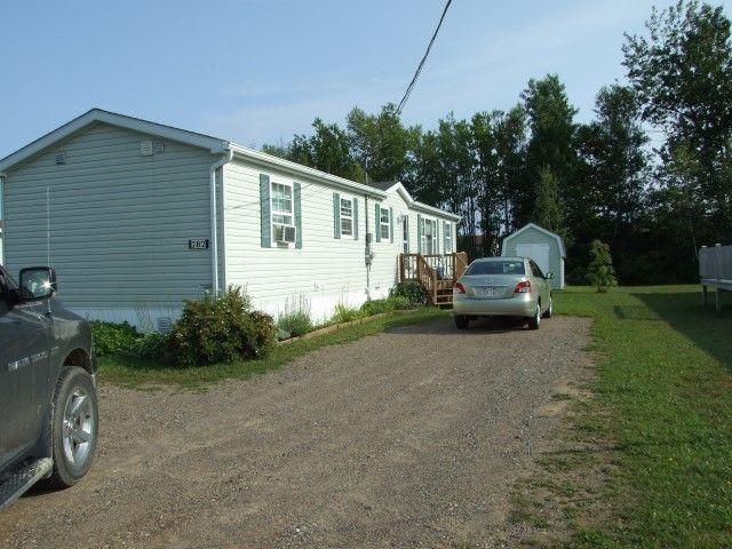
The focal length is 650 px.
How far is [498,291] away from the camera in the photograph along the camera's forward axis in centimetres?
1295

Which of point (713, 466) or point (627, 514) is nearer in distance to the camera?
point (627, 514)

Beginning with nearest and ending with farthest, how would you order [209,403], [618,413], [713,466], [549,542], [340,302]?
[549,542] < [713,466] < [618,413] < [209,403] < [340,302]

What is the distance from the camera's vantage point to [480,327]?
552 inches

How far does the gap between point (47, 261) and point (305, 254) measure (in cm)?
528

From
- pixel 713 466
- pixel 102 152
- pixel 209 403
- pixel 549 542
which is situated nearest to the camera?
pixel 549 542

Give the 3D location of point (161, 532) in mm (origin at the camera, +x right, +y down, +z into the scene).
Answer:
(-1220, 1541, 3887)

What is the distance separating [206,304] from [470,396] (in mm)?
4756

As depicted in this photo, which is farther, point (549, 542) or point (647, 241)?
point (647, 241)

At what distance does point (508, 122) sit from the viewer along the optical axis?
158 feet

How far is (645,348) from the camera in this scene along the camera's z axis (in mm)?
10281

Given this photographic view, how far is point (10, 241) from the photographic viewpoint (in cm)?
1301

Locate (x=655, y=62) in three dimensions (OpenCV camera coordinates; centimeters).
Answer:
(1893, -1385, 4247)

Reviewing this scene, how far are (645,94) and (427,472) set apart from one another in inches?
1750

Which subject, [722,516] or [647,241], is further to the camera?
[647,241]

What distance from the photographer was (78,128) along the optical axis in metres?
12.3

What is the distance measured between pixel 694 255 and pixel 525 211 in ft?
42.3

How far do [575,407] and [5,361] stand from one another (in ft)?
17.1

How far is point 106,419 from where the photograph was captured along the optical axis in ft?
22.7

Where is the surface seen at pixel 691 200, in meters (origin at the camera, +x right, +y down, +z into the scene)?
(17.49, -3.97, 34.97)

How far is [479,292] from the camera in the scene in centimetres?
1312

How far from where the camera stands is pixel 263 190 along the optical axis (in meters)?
12.9

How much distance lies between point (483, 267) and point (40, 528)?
11079 mm
